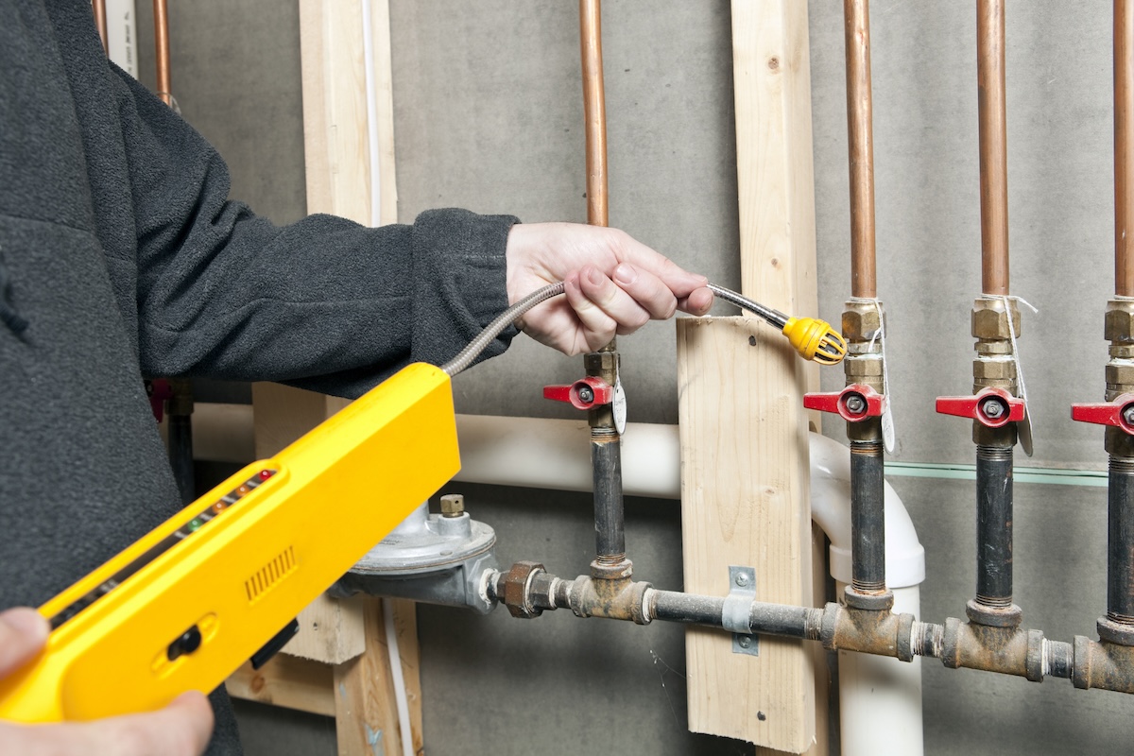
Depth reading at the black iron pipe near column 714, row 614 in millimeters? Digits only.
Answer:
1052
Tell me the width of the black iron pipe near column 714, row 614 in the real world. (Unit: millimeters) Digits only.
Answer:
24
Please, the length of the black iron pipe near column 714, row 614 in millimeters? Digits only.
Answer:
153
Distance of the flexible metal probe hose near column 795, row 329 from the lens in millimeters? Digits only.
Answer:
971
